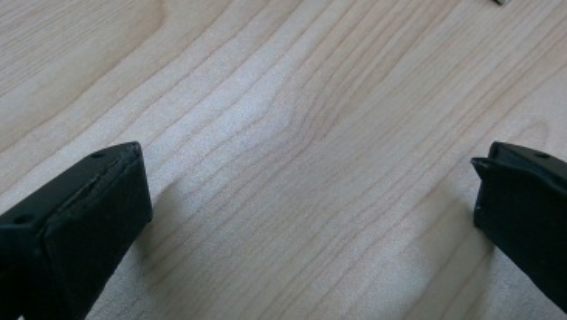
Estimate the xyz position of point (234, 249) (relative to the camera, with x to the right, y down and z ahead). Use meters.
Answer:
(-0.014, 0.025, 0.094)

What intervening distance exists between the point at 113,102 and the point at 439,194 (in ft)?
0.353

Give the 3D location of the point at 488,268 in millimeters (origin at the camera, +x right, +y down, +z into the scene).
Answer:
(57, 30, 91)

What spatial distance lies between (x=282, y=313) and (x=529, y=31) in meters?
0.131

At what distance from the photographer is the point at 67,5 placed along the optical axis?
0.129 metres

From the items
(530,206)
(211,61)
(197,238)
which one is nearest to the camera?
(530,206)

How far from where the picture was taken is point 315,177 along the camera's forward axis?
102 mm

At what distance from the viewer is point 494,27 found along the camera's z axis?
0.406ft

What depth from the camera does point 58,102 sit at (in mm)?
112

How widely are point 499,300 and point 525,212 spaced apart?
0.032 m

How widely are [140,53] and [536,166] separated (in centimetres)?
12.2

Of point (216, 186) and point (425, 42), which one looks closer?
point (216, 186)

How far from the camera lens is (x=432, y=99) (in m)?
0.112

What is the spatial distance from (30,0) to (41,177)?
2.97 inches

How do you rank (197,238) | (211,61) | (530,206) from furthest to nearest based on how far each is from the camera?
(211,61)
(197,238)
(530,206)

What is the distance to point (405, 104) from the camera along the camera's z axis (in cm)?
11.1

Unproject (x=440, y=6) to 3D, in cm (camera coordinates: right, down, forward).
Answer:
(6.0, -5.9, 12.8)

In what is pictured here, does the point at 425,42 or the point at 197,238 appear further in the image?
the point at 425,42

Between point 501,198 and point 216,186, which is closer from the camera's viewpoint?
point 501,198

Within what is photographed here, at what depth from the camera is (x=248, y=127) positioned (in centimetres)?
10.8

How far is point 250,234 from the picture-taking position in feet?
0.313

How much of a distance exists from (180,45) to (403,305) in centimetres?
11.0

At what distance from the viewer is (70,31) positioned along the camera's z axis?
12.4cm
